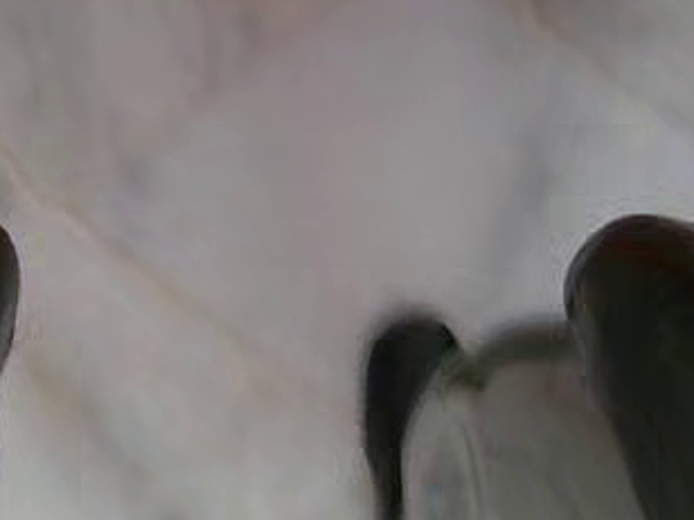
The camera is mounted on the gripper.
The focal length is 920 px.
(1) Is point <75, 296> at less than 1000 mm from the camera?
Solution: yes
(2) How far from point <690, 273> is point <307, 485>? Reply in plain English.
Solution: As the crow flies, point <307, 485> to point <690, 273> is 553 mm.
(3) which one closer to camera, point <152, 201> or point <656, 469>? Reply in plain English.
Solution: The nearer to the camera, of point <152, 201> and point <656, 469>, is point <656, 469>.
(4) How far is point <690, 273> from where the picture was taken? Reply in plain English.
Solution: In this image, the depth of point <690, 273> is roughly 91 mm.
(5) quick check: point <690, 334> or point <307, 485> closer to cam? Reply in plain English.
Solution: Between point <307, 485> and point <690, 334>, the nearer to the camera turns out to be point <690, 334>.
(6) How far is it from point <690, 334> over to point <656, 469>? Reply in plain English.
Solution: The distance separating point <690, 334> and point <656, 469> is roughly 13 mm.
(7) depth of point <600, 178>
Reply in plain English.
Solution: The scene depth at point <600, 178> is 630 mm.
